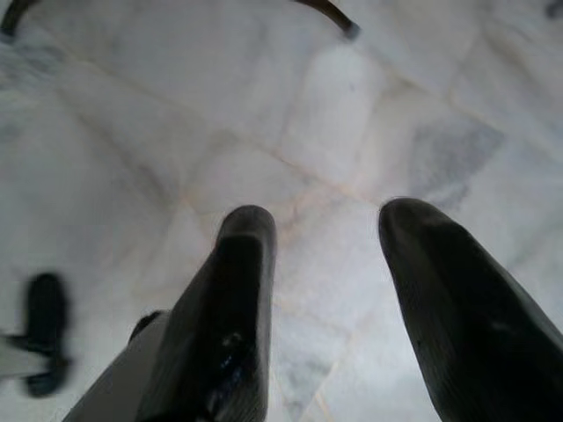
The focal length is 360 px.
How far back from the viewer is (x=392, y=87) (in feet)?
2.173

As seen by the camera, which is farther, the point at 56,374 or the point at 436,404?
the point at 56,374

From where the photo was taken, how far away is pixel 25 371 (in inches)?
21.64

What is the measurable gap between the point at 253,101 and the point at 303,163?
14.5cm

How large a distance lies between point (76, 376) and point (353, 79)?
2.348ft

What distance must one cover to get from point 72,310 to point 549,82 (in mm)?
1004

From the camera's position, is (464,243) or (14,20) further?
(14,20)

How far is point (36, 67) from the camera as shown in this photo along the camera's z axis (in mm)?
635

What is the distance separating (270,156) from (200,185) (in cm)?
13.7

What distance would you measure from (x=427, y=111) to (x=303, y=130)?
23.8 cm

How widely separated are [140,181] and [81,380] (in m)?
0.352

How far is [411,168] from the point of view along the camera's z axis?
25.75 inches

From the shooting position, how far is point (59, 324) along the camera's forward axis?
602 millimetres

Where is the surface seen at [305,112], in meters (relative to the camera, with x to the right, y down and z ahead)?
(0.044, -0.173, 0.650)

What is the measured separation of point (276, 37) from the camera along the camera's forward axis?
2.151 ft

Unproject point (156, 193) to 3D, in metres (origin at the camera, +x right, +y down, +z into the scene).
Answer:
(-0.222, -0.022, 0.626)

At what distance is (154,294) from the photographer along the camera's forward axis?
2.021 ft

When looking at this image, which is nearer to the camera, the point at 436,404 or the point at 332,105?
the point at 436,404

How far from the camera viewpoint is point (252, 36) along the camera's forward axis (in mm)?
655

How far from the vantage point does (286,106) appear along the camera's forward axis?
25.54 inches

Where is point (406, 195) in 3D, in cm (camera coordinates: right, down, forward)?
(23.2, -2.0, 65.3)
